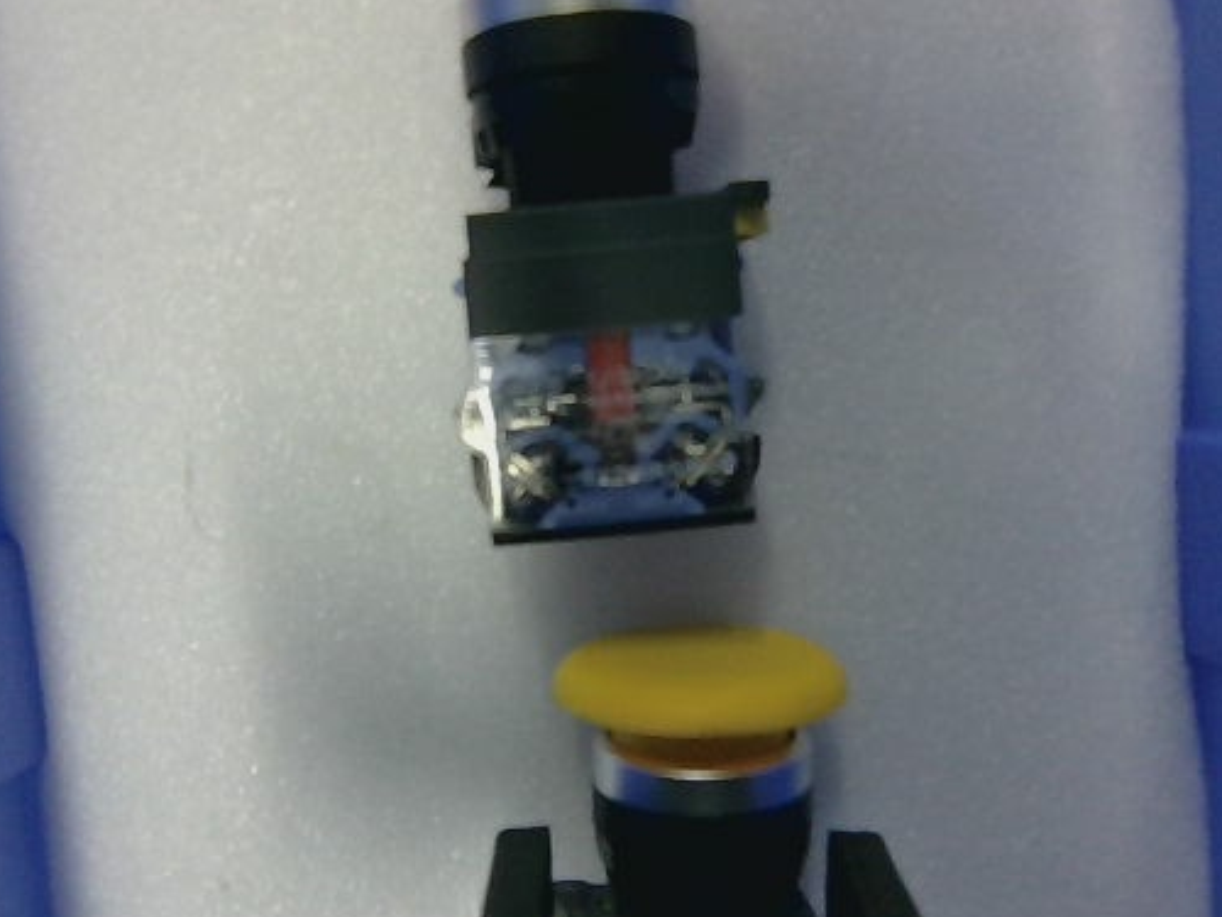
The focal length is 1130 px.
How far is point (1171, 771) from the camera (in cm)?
17.1
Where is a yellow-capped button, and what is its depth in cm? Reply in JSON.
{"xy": [697, 685], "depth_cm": 14.5}
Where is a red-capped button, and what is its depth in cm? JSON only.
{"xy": [607, 365], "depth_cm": 13.3}
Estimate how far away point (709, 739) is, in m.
0.14
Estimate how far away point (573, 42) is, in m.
0.13
